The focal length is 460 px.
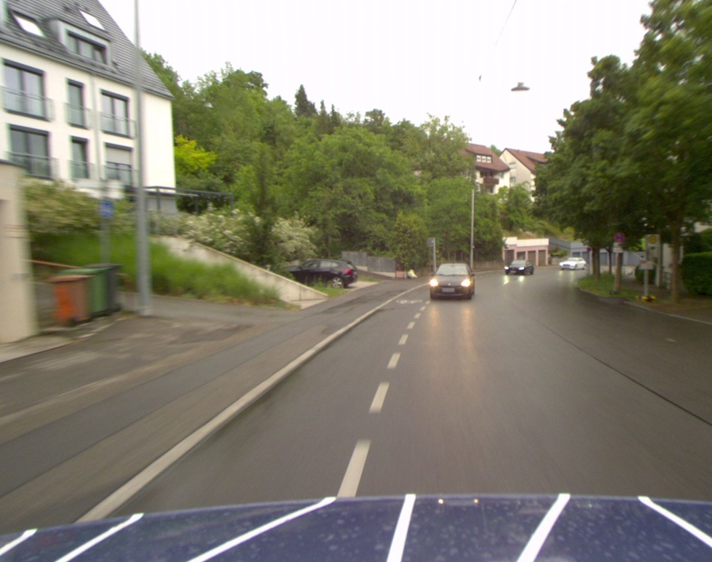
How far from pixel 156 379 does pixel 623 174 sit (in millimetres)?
13108

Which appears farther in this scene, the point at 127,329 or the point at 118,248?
the point at 118,248

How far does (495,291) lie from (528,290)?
210cm

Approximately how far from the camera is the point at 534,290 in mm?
23810

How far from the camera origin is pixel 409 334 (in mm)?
10650

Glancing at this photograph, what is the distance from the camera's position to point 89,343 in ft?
29.6

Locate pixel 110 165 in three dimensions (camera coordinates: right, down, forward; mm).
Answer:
(-13260, -6405, 26825)

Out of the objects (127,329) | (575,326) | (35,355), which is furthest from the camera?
(575,326)

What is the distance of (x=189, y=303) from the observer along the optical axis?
45.4 ft

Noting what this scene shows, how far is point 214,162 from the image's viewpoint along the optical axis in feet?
194

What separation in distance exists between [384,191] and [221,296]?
2468cm

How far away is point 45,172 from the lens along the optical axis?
2449 cm

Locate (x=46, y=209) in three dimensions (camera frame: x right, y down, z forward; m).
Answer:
(-8.19, -1.95, 13.36)

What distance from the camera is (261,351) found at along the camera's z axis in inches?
351

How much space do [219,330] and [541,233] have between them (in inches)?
2590

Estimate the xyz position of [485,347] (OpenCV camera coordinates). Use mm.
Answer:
(2584, 1297, 8702)

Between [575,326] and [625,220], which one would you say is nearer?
[575,326]

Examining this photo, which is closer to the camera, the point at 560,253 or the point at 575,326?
the point at 575,326

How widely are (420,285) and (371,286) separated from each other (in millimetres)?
3584

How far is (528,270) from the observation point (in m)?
41.1

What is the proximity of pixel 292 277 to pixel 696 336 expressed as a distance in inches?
617

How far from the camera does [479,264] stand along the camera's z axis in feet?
161

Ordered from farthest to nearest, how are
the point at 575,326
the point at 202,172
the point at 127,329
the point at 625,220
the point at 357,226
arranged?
1. the point at 202,172
2. the point at 357,226
3. the point at 625,220
4. the point at 575,326
5. the point at 127,329
